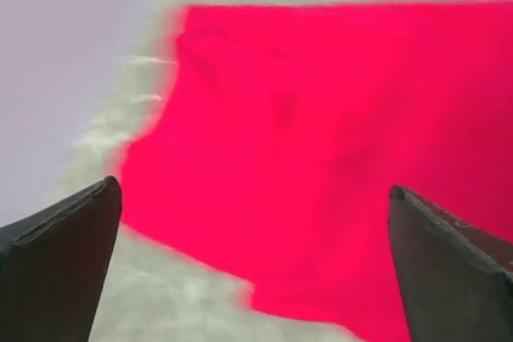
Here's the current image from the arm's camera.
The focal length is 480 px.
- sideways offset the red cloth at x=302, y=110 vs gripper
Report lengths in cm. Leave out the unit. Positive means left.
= -3.0
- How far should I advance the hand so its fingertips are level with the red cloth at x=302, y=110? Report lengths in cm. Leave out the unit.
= 21.0
